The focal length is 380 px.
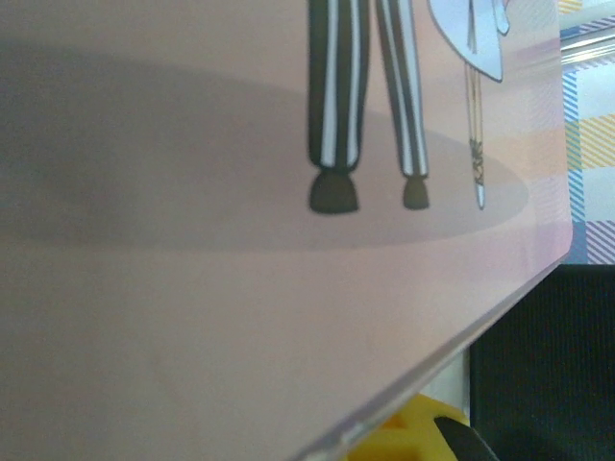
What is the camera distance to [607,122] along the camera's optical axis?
0.604m

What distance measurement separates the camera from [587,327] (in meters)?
0.452

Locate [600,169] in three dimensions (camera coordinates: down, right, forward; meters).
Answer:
(-0.100, 0.477, 0.597)

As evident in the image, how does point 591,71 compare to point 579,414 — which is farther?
point 591,71

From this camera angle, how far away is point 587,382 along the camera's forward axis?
444mm

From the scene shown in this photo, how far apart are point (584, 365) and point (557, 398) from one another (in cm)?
5.2

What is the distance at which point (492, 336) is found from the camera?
509 millimetres

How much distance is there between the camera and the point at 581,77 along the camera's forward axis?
63.4cm

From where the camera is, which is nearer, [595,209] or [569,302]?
[569,302]

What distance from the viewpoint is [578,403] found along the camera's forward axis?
445 millimetres

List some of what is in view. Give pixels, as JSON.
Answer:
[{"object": "pink tin", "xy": [239, 288]}]

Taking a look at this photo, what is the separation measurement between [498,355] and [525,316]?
6.4 cm

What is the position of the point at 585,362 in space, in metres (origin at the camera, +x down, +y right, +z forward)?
(0.157, 0.340, 0.448)

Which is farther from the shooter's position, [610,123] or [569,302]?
[610,123]

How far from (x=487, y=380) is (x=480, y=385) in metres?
0.012

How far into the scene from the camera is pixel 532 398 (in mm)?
473

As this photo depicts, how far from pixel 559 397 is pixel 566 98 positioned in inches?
19.27

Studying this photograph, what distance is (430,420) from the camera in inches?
2.41
